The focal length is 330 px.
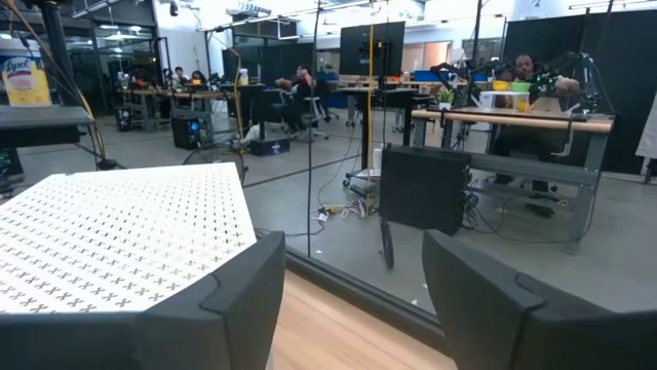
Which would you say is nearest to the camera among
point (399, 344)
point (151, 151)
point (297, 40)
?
point (399, 344)

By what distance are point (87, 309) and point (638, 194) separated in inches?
177.96

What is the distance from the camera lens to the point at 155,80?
198.06 inches

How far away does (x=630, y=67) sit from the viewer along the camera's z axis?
330.6 cm

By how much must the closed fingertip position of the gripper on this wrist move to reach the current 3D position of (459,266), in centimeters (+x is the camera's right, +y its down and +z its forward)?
(2.3, 0.1, -2.8)

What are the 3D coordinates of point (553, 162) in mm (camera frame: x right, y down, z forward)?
(1690, -180, 2424)

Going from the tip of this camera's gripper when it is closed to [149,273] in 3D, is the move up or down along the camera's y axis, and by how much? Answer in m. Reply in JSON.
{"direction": "down", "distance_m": 0.035}

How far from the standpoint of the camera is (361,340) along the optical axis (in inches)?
12.95

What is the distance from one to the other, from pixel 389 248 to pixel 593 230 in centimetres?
170.2

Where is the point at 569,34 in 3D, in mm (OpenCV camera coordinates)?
(2468, -1543, 3308)

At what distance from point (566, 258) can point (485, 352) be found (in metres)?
2.651

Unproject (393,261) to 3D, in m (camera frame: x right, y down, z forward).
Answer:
(0.449, 0.487, 2.172)

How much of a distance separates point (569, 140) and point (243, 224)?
2.570 metres

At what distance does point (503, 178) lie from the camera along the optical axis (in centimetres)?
286.4

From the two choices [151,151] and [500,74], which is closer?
[500,74]

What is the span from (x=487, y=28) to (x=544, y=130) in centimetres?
201.0

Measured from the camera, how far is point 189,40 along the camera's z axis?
5.007 metres

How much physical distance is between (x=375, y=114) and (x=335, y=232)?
1532mm

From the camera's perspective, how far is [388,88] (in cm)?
280.8

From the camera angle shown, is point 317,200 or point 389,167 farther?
point 317,200

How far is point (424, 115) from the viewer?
258.8 centimetres

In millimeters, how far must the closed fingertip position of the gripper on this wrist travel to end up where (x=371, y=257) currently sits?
2182

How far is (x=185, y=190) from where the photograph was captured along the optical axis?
346 mm

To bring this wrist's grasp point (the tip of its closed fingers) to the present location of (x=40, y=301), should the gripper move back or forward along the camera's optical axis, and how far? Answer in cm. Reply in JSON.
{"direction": "forward", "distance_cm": 6.5}

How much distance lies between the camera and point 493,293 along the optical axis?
0.068m

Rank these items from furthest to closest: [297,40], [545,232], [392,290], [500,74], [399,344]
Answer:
[297,40]
[500,74]
[545,232]
[392,290]
[399,344]

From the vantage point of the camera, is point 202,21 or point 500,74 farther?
point 202,21
